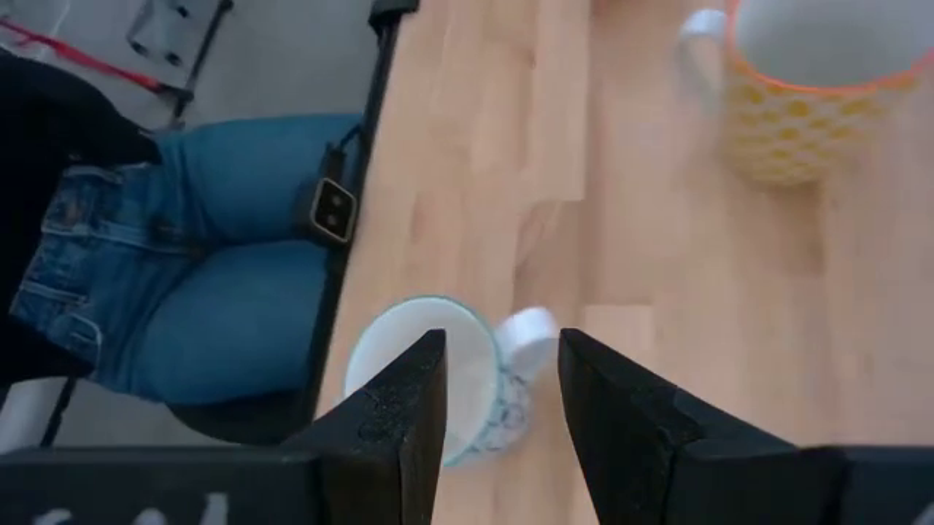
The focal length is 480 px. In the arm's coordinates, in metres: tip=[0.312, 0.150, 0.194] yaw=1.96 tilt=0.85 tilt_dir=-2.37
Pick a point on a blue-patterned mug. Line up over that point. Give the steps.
Blue-patterned mug: pixel (476, 368)
Where the gripper would land: (616, 423)
Offset right in the image: about -0.047 m
Offset up in the image: about 0.017 m
Image right, in the arm's axes = (cos(yaw), sin(yaw)) = (cos(1.96), sin(1.96)) = (-0.379, 0.925)
Image up, in the arm's axes = (-sin(yaw), cos(yaw)) = (-0.925, -0.379)
Move = offset right * image right + offset up * image up = -0.047 * (-0.379, 0.925) + 0.017 * (-0.925, -0.379) = (0.002, -0.050) m
Target = tip + move = (0.312, 0.150) + (0.002, -0.050) = (0.314, 0.100) m
Distance to move = sqrt(0.002^2 + (-0.050)^2) = 0.050 m
Lined up already (within 0.02 m)? 0.050 >= 0.02, so no
